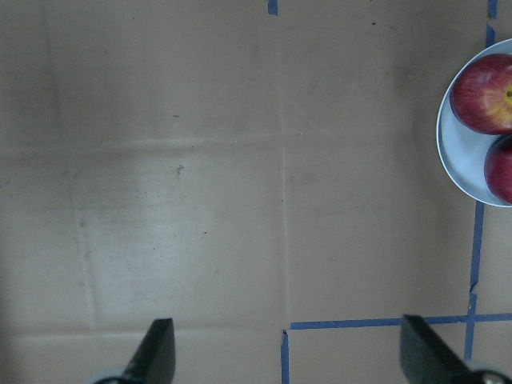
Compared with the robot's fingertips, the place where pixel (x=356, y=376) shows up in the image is lower.
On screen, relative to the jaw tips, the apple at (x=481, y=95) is higher.
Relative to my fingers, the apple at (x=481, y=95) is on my right.
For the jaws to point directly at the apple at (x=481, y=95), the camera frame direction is up.
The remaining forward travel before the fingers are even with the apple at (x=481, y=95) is 198mm.
